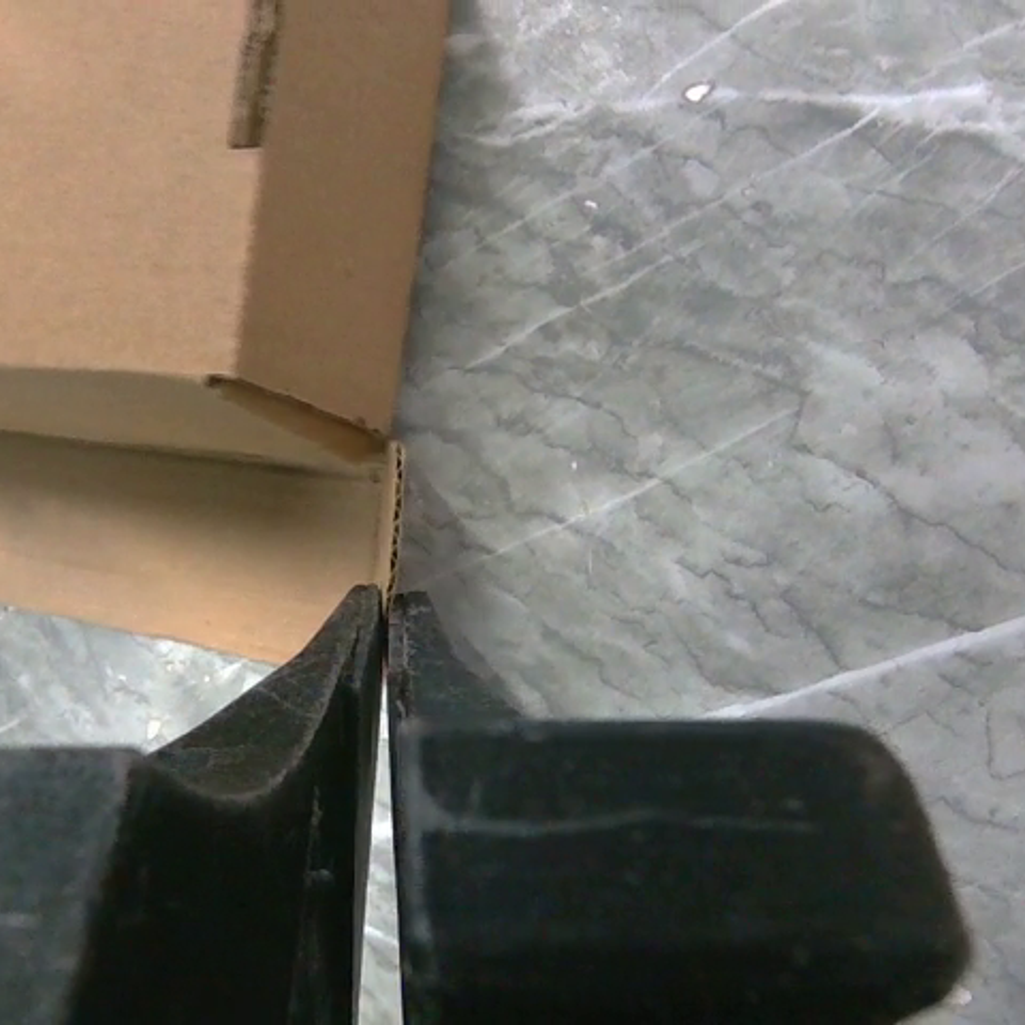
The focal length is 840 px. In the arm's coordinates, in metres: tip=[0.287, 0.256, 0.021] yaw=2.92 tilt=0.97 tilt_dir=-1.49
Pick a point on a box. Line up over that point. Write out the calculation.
Box: pixel (90, 244)
Going straight down, the gripper lands at: (428, 596)
Error right in the image ≈ -0.026 m
Error up in the image ≈ 0.053 m
Image right, in the arm's axes = (cos(yaw), sin(yaw)) = (cos(2.92), sin(2.92)) = (-0.976, 0.220)
Image up, in the arm's axes = (-sin(yaw), cos(yaw)) = (-0.220, -0.976)
Move = error right × image right + error up × image up = -0.026 × (-0.976, 0.220) + 0.053 × (-0.220, -0.976) = (0.014, -0.057) m
New position = tip + move = (0.287, 0.256) + (0.014, -0.057) = (0.301, 0.199) m
Distance to move = √(0.014² + (-0.057)²) = 0.059 m
Lined up before the move (within 0.02 m)? 0.059 ≥ 0.02, so no
